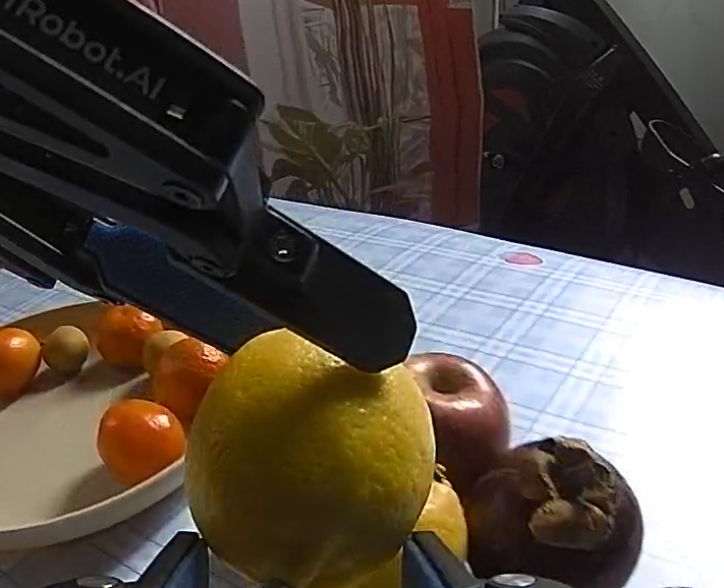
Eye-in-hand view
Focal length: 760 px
Query: What depth would a depth sensor at the camera report for the spot at pixel (566,488)? Tell me briefly.
Result: That's 8.5 in.
Query: Is the spot at pixel (438,384) more distant from the camera than 6.7 in? Yes or no?
Result: yes
Query: Tell me how far into the scene the spot at pixel (49,0) sits, measured from the camera. Tell me briefly.
Result: Around 3.5 in.
Query: Which is farther out, the spot at pixel (448,418) or the spot at pixel (407,122)? Tell me briefly.
Result: The spot at pixel (407,122), it's more distant.
Query: Which one is closer up, the spot at pixel (567,373) or the spot at pixel (488,229)? Tell me briefly.
Result: I'd say the spot at pixel (567,373).
Query: Compute the norm of the vector from the spot at pixel (448,418) to the spot at pixel (438,384). Tell me briefly.
Result: Best guess: 0.9 in.
